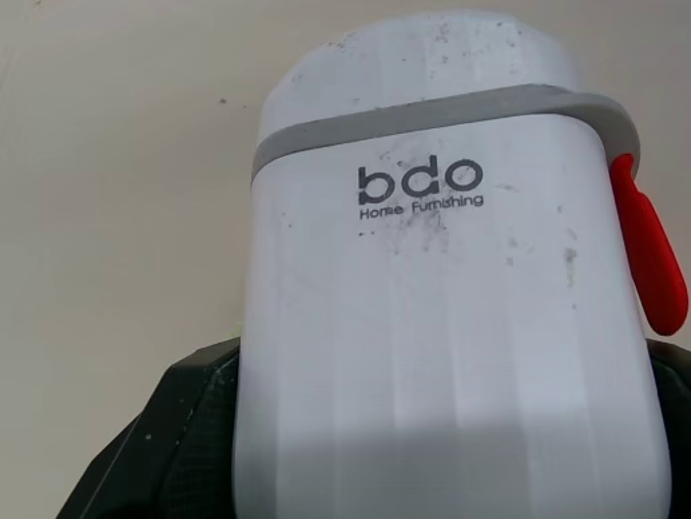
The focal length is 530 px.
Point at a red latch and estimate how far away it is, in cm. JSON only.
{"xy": [648, 249], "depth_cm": 8.4}
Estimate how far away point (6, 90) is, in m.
0.198
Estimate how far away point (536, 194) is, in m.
0.074
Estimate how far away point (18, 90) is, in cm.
19.6
